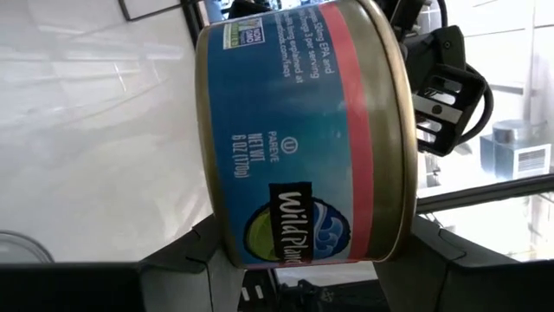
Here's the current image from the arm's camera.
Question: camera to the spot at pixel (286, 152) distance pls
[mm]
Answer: It's about 62 millimetres away.

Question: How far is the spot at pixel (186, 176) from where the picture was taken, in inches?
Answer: 19.1 inches or so.

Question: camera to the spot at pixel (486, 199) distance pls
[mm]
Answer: I'd say 672 millimetres.

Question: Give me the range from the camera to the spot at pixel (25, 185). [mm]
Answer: It's 221 millimetres away.

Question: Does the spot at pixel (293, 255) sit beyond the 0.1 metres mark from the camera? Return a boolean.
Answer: false

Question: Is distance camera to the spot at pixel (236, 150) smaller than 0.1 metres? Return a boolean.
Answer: true

